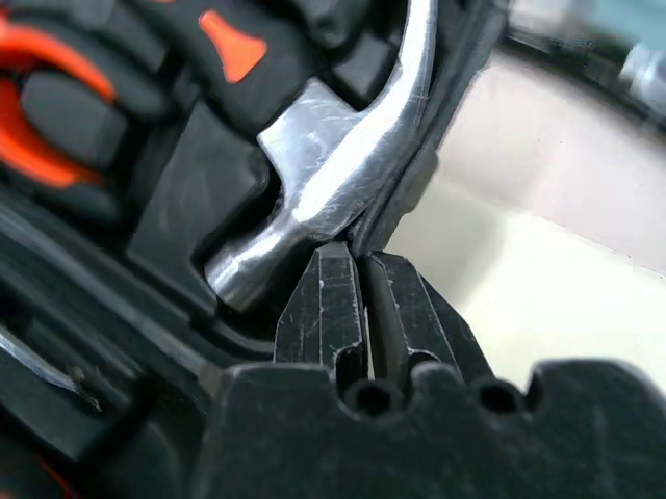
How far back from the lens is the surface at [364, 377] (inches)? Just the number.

2.8

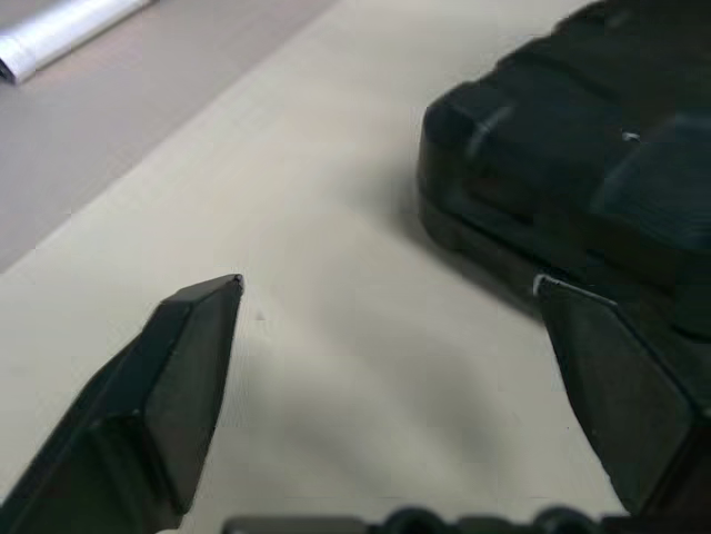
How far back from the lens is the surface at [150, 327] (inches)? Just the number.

2.8

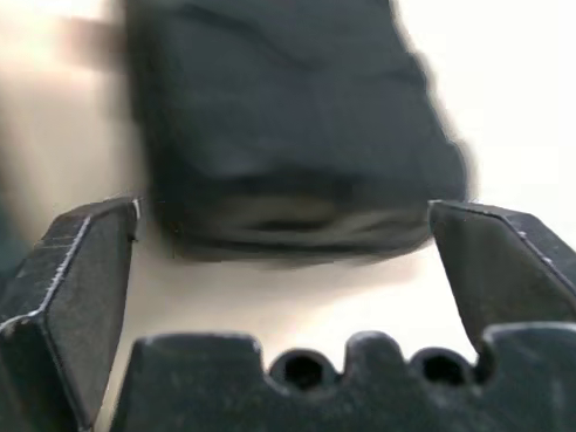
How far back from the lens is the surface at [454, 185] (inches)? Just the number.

7.4

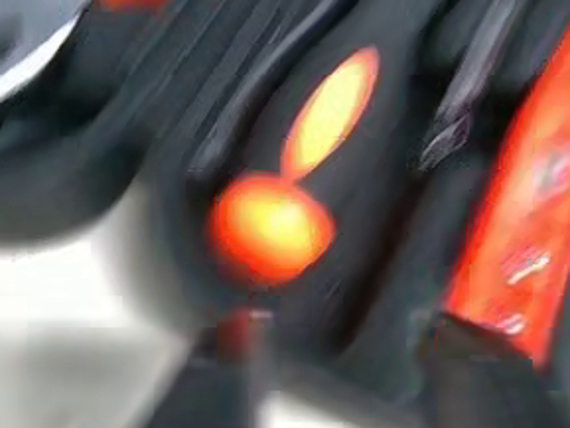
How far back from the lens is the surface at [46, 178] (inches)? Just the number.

6.2

